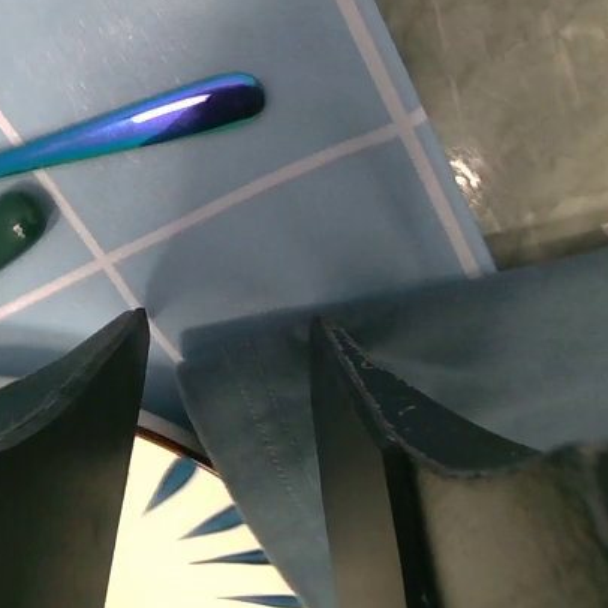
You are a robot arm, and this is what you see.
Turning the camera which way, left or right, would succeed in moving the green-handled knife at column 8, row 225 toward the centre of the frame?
left
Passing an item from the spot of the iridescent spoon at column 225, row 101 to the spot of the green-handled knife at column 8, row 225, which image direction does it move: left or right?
left
